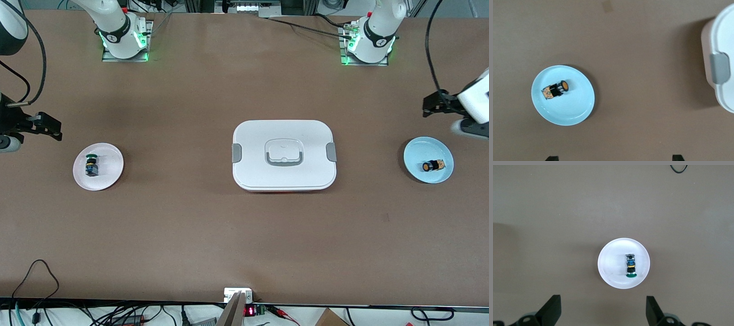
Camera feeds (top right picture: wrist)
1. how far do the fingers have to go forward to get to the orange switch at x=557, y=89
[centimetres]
38.0
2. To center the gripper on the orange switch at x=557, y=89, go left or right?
left
